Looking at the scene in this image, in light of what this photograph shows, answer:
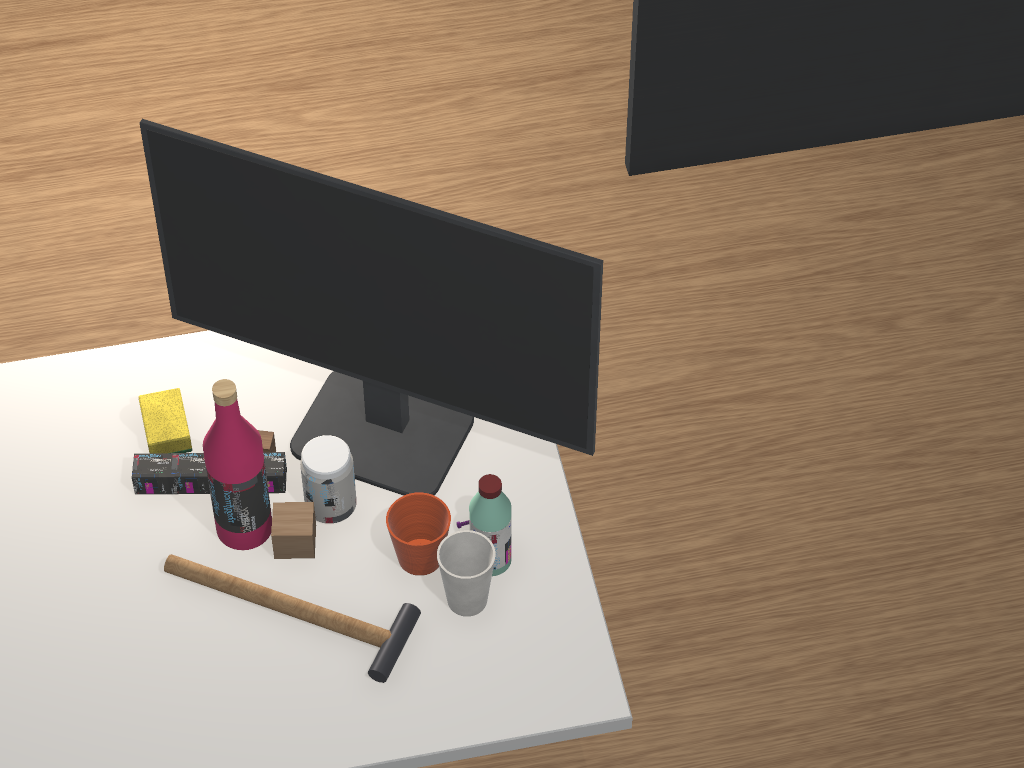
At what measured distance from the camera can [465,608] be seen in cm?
320.9

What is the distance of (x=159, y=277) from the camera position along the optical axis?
4413 millimetres

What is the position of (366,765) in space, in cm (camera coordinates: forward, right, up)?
(309.3, -18.2, -47.8)

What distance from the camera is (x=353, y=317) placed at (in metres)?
3.226

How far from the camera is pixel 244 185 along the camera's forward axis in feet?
10.188

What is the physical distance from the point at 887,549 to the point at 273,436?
1.181 meters

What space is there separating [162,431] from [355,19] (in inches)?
65.18

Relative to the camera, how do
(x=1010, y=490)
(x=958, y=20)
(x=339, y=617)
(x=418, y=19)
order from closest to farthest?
(x=339, y=617) < (x=1010, y=490) < (x=958, y=20) < (x=418, y=19)

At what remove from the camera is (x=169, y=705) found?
3146 millimetres

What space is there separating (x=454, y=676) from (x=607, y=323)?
1293 mm

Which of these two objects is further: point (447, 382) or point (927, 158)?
point (927, 158)

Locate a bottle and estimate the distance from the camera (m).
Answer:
[493, 519], 3.171 m

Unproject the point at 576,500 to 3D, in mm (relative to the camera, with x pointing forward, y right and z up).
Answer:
(4110, 107, -194)

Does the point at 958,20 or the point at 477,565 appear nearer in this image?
the point at 477,565

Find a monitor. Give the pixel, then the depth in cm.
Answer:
[379, 306], 318.5 cm

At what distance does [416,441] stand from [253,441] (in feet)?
1.027

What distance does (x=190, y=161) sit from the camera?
10.210 ft

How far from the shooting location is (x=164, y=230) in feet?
10.649

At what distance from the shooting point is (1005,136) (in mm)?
4629
